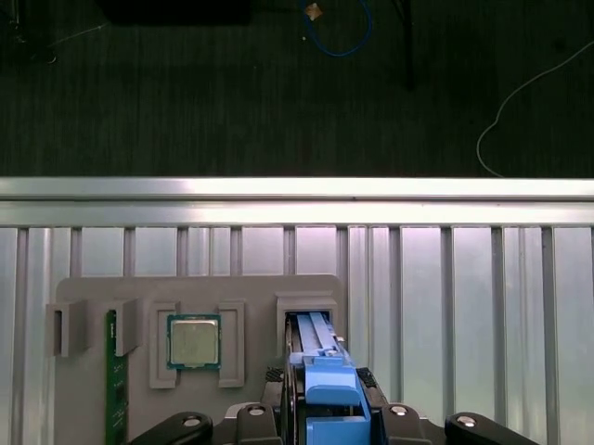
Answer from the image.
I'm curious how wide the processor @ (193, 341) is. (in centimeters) 3.6 cm
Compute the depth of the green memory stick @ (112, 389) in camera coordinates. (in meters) 0.239 m
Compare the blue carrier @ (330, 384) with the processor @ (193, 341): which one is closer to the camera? The blue carrier
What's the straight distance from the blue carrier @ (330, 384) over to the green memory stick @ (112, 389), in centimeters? 18.3 cm
